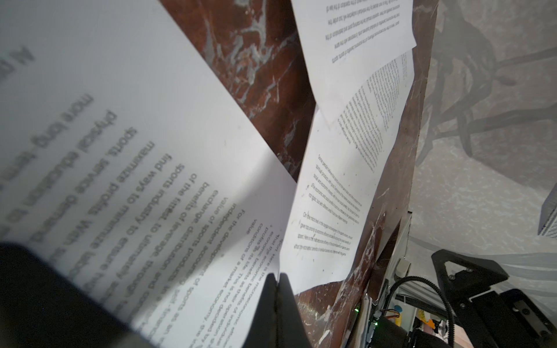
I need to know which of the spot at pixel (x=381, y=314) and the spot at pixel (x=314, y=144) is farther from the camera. the spot at pixel (x=381, y=314)
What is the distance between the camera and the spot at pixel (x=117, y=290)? 6.9 centimeters
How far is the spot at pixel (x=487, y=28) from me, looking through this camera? 32.9 centimeters
